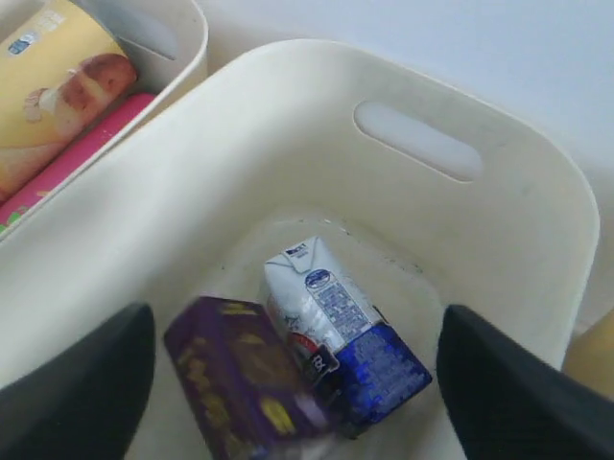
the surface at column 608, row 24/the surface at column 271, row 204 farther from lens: The surface at column 271, row 204.
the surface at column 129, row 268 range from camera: 9.1 inches.
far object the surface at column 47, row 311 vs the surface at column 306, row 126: The surface at column 306, row 126.
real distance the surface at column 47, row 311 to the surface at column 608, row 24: 9.8 inches.
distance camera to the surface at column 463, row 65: 8.8 inches.
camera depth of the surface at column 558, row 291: 7.1 inches.
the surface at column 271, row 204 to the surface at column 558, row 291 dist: 7.6 inches.
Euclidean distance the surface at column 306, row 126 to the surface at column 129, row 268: 5.0 inches.
